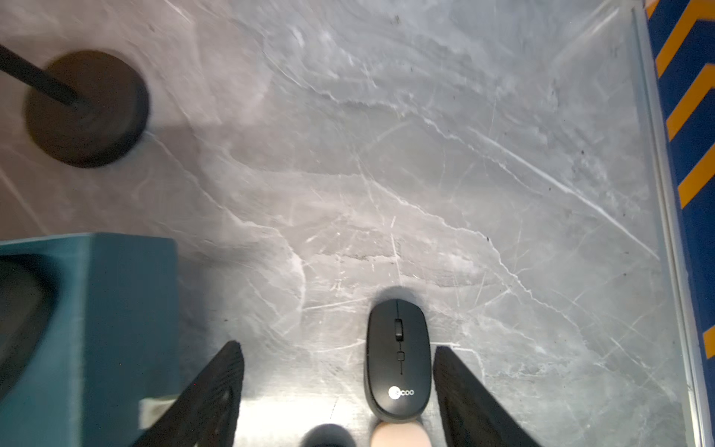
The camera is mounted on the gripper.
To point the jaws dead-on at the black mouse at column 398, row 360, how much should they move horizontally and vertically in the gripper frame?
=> It's 4 centimeters right and 11 centimeters down.
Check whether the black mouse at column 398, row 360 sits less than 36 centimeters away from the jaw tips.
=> yep
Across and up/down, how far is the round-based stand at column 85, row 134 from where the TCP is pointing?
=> Move 26 centimeters left and 5 centimeters up.
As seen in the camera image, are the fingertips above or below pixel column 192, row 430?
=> The fingertips appear above pixel column 192, row 430 in the camera image.
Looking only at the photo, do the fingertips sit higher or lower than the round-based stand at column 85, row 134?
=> The fingertips are lower in the photo.
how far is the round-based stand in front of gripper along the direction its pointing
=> Roughly 19 centimeters ahead of the tips.
